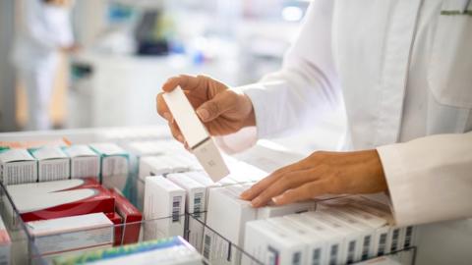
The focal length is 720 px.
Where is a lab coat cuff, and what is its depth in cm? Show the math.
Position in the image: (398, 185)
Endpoints: (388, 145), (408, 224)
Size in pixels = sqrt((408 - 388)^2 + (224 - 145)^2) = 81 px
Physical size ≈ 10.3 cm
Distance = focal length * physical size / size in pixels = 720 * 10.3 / 81 = 91.6 cm
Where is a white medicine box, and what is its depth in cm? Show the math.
Position in the image: (51, 163)
Endpoints: (31, 148), (68, 178)
Size in pixels = sqrt((68 - 31)^2 + (178 - 148)^2) = 48 px
Physical size ≈ 6.9 cm
Distance = focal length * physical size / size in pixels = 720 * 6.9 / 48 = 103.5 cm
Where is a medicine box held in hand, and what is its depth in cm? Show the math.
Position in the image: (196, 134)
Endpoints: (171, 91), (221, 178)
Size in pixels = sqrt((221 - 171)^2 + (178 - 91)^2) = 100 px
Physical size ≈ 13.0 cm
Distance = focal length * physical size / size in pixels = 720 * 13.0 / 100 = 93.6 cm
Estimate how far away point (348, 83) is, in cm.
116.5
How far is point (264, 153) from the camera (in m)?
1.241
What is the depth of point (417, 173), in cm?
91.4
